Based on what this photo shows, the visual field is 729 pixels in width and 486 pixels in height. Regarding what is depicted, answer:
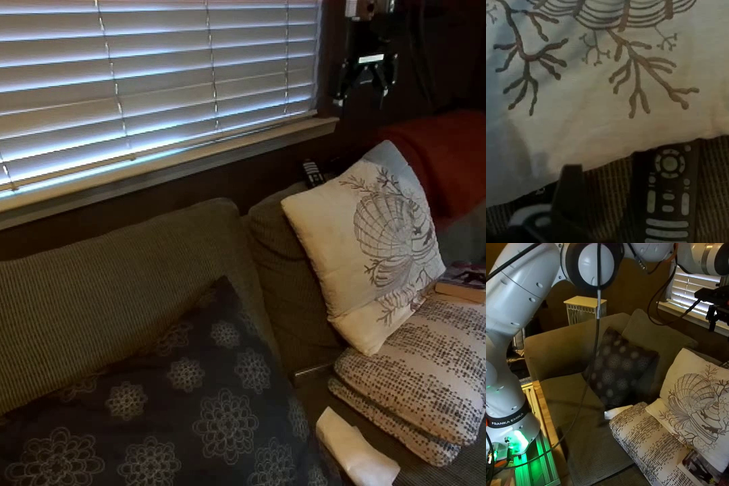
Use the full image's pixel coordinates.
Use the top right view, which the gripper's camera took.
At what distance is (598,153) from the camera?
0.307 meters

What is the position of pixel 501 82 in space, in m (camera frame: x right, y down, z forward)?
(-0.077, -0.028, 0.304)

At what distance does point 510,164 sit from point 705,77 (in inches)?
6.03

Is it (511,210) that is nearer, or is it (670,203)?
(670,203)

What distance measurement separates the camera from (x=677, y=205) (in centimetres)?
34.7

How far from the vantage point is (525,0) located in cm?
32.2

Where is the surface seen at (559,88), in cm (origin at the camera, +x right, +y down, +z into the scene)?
(-3.4, -2.3, 29.8)

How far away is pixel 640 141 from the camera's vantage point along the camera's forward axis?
0.303 metres

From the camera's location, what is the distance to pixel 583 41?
0.993 feet

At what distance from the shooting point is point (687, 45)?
296 mm

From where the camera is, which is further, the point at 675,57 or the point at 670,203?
the point at 670,203

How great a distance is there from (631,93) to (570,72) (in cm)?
4.6

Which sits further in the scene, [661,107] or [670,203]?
[670,203]

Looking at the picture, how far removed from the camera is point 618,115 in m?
0.295

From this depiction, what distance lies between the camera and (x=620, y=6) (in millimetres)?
308

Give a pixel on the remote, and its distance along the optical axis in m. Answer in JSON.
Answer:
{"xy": [670, 209], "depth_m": 0.346}

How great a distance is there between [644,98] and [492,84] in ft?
0.365

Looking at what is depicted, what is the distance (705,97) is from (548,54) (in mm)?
117
